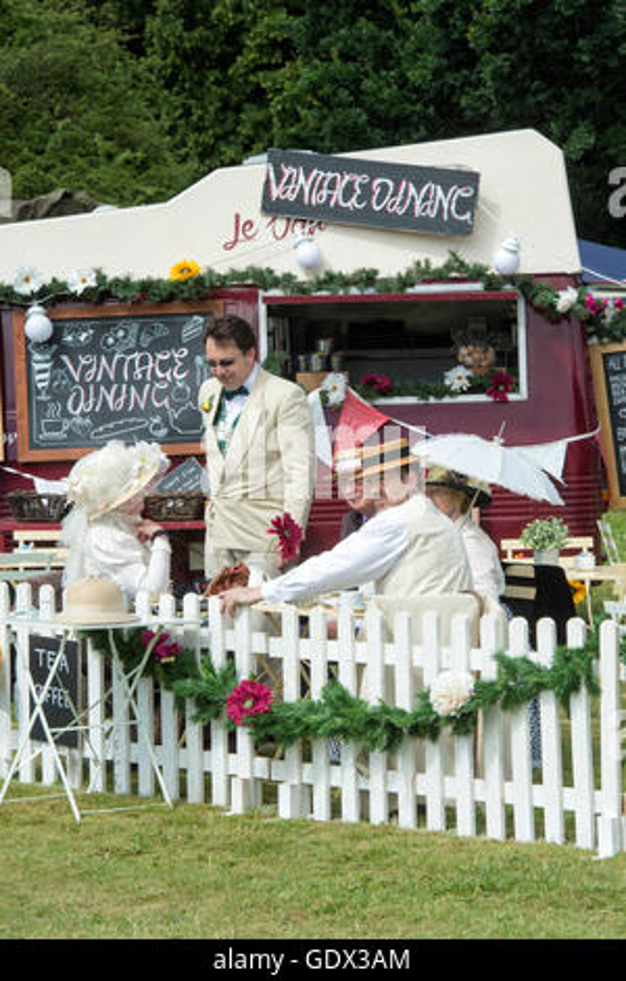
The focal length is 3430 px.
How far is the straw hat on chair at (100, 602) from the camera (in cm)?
1328.1
